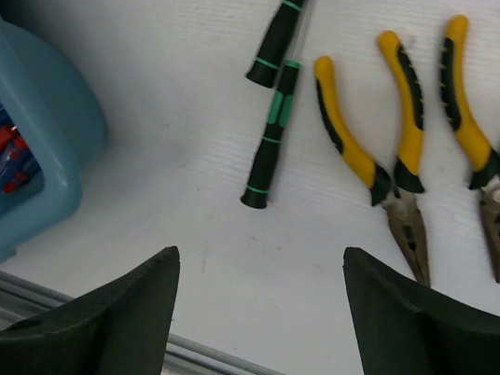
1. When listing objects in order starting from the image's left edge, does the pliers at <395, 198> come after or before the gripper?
after
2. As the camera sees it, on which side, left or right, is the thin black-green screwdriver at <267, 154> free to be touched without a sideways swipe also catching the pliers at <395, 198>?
left
